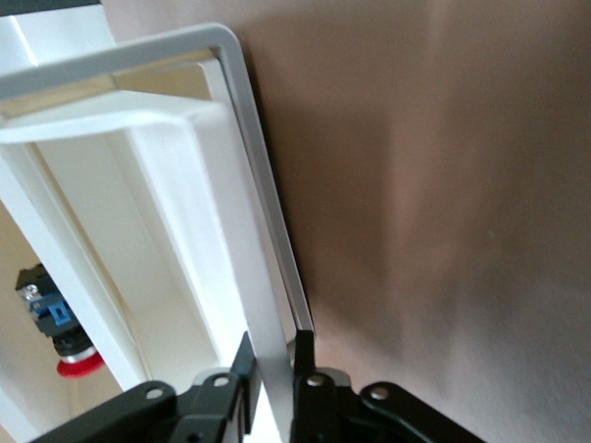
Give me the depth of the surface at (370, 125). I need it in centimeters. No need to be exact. The depth is 18 centimetres.
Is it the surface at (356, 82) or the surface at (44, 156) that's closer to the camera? The surface at (356, 82) is nearer.
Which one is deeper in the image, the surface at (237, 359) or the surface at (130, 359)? The surface at (130, 359), I'd say.
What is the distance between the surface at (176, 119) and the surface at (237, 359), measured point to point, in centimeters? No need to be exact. approx 8 centimetres
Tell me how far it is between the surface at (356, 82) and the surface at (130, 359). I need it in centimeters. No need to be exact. It comes to 24 centimetres.
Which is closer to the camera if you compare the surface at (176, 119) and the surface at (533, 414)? The closer one is the surface at (176, 119).
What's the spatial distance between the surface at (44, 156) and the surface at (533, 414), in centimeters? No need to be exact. ~34 centimetres
